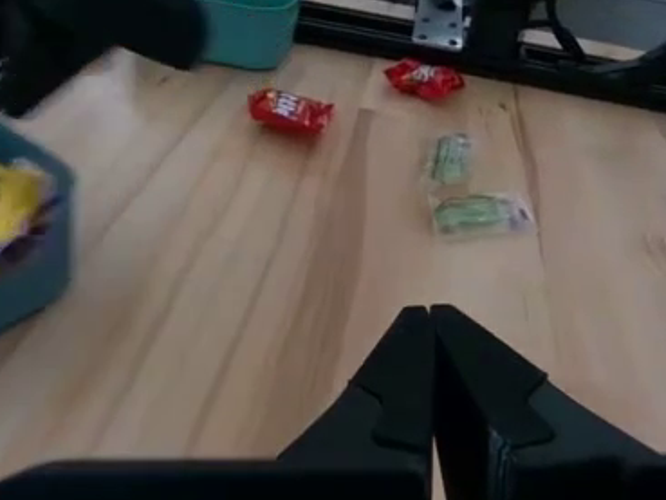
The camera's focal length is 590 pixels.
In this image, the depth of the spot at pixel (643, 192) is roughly 44 cm.
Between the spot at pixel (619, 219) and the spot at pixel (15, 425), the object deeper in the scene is the spot at pixel (619, 219).
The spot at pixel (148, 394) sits 26 cm from the camera.
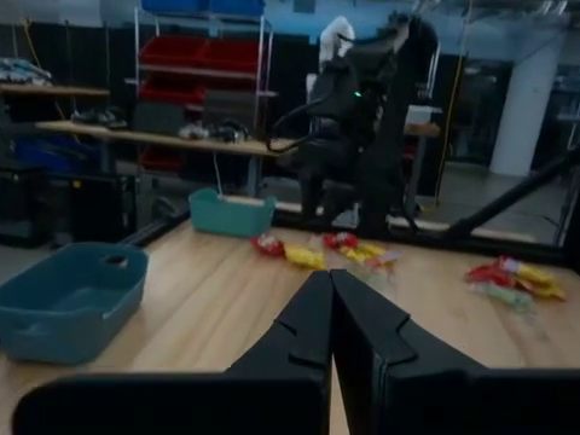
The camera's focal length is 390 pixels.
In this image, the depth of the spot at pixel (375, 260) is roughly 65 cm.
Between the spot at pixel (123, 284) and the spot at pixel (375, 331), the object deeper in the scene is the spot at pixel (123, 284).
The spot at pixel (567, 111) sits 420 cm from the camera.
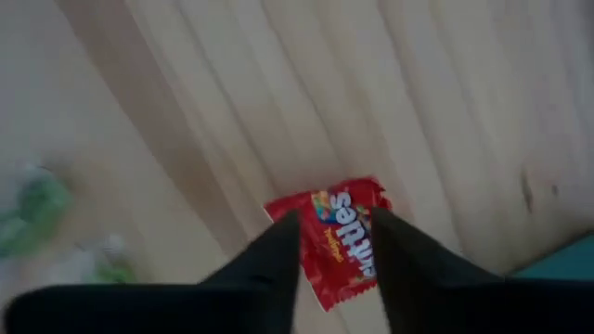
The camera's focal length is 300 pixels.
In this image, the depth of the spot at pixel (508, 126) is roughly 18 cm.
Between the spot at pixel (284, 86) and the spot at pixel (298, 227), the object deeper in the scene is the spot at pixel (284, 86).
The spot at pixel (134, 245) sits 16 cm from the camera.
